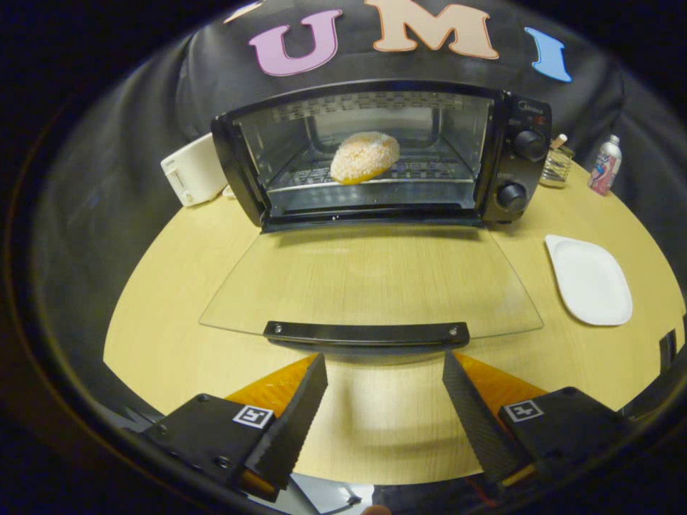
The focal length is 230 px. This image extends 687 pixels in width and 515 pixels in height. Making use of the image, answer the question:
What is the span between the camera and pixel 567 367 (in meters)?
0.113

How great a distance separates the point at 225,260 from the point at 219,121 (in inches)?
7.99

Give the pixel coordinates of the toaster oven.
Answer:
[381,154]

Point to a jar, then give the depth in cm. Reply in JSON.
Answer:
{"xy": [557, 164], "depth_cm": 27.9}

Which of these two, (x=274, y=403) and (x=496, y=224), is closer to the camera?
(x=274, y=403)

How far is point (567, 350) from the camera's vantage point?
125 mm

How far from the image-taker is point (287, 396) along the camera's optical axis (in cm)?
9.0

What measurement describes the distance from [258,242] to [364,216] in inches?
5.83

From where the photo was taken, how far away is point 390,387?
148 mm

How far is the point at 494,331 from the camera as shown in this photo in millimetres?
163

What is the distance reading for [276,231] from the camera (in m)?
0.283

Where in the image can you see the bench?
(172, 314)

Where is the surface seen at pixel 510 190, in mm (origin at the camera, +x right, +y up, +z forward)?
(171, 85, 192)

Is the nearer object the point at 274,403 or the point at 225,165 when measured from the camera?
the point at 274,403

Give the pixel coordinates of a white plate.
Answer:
[590, 280]

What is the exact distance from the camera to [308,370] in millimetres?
117

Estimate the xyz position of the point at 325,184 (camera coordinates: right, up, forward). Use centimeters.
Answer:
(-2.4, 10.2, 27.3)

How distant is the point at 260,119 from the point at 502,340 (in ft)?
1.141

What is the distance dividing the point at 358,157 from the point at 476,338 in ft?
0.711

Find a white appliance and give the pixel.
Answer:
(193, 170)

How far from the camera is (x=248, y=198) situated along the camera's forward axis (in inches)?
10.05
